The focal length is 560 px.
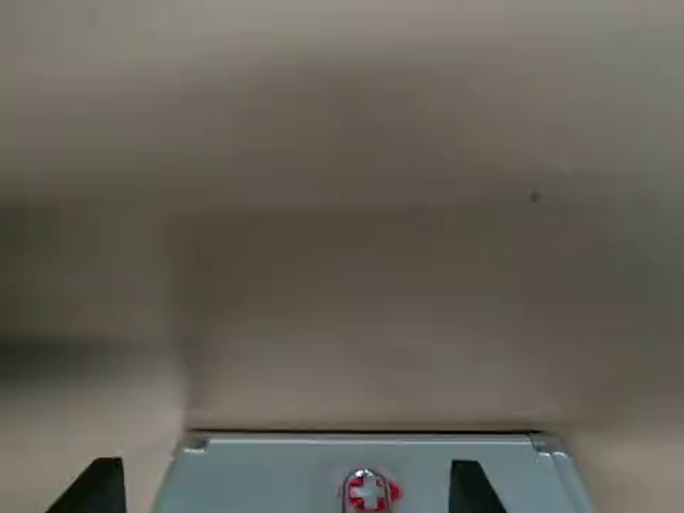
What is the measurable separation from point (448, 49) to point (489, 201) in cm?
7.8

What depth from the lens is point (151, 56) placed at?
0.261m

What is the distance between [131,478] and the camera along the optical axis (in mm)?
381

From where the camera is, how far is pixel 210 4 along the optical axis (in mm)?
252

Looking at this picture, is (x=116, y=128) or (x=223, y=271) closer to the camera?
(x=116, y=128)

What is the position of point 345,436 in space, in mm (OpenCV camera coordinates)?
(2, 116, 350)

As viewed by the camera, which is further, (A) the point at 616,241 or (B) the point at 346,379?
(B) the point at 346,379

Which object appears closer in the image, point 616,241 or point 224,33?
point 224,33

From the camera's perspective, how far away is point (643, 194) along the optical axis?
0.286 m

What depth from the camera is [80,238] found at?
0.302 m

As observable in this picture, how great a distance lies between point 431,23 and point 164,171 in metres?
0.148

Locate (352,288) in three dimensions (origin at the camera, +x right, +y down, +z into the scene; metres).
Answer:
(0.006, 0.018, 0.312)

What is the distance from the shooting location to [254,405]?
350mm

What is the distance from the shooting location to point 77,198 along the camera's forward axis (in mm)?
292

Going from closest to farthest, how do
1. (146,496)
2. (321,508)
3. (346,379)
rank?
(321,508), (346,379), (146,496)

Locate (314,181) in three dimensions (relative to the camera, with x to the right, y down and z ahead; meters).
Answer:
(-0.014, -0.038, 0.286)

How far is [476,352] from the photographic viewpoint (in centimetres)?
32.9

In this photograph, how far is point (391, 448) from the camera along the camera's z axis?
13.38 inches

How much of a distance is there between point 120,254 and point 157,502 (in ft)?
0.470

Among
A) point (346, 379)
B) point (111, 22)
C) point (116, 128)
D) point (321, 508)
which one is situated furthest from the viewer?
point (346, 379)

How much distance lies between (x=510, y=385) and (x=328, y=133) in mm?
189

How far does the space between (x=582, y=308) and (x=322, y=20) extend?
0.680ft

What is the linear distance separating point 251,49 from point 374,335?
0.553 feet
